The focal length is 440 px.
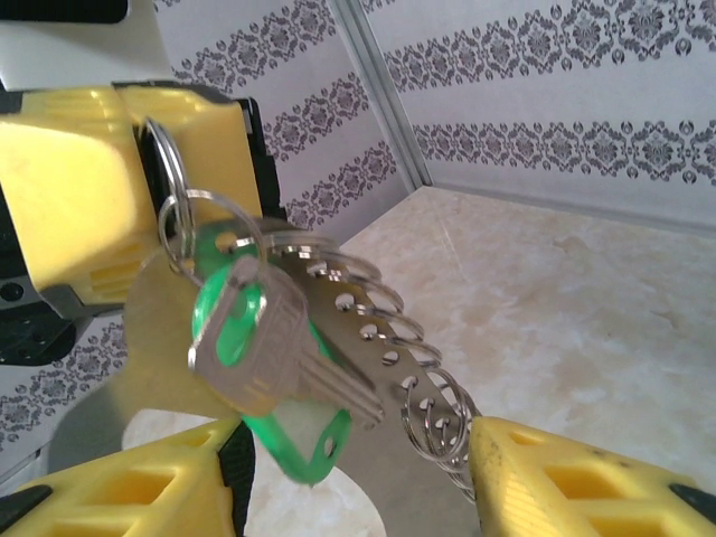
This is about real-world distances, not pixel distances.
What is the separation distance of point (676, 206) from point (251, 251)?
1.816ft

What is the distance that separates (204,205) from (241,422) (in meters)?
0.043

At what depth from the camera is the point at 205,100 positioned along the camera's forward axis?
0.106m

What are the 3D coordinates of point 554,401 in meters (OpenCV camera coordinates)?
(0.166, 0.109, 0.371)

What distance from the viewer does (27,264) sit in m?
0.085

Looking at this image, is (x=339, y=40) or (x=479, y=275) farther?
(x=339, y=40)

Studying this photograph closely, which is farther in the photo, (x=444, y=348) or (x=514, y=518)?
(x=444, y=348)

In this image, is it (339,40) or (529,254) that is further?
(339,40)

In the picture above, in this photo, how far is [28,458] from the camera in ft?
2.222

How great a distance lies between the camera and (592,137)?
1.703 ft

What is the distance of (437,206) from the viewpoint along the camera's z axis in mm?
744

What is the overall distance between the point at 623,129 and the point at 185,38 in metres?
0.595

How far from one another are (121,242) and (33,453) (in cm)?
81.5

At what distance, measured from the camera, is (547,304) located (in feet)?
1.509

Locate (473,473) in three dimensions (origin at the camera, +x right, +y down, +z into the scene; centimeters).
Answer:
(2.4, 4.2, 9.1)

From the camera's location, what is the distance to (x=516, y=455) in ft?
0.235

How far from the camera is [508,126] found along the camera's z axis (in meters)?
0.619
